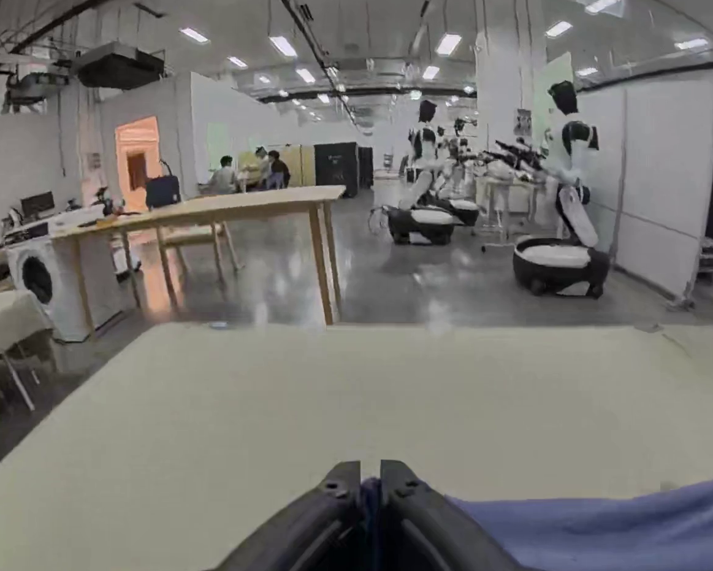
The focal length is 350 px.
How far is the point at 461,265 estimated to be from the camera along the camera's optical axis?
9.821 feet

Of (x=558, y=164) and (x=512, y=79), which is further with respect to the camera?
(x=512, y=79)

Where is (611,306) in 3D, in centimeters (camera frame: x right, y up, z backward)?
(178.8, -11.4, -202.2)

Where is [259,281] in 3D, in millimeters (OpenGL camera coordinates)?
(-830, 38, -2902)

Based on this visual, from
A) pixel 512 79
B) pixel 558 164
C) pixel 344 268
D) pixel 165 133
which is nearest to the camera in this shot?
pixel 558 164

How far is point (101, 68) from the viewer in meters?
4.211

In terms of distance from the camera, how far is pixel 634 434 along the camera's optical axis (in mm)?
457

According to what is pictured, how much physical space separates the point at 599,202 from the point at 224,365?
360.4 cm

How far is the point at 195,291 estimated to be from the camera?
108.31 inches

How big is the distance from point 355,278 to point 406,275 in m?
0.415

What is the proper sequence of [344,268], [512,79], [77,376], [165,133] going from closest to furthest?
1. [77,376]
2. [344,268]
3. [512,79]
4. [165,133]

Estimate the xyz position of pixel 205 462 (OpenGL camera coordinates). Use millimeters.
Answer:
(-250, -282, -485)

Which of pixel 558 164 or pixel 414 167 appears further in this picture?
pixel 414 167

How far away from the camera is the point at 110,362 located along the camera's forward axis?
0.795 m

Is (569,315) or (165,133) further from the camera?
(165,133)

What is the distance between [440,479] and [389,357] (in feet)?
1.196

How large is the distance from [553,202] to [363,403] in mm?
2292

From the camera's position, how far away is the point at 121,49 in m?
4.159

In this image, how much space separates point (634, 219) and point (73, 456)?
370.1cm

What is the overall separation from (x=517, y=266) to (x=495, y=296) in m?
0.310

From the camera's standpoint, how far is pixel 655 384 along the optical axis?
22.68 inches

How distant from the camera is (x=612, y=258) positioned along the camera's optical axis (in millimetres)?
2767

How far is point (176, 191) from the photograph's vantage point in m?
2.108
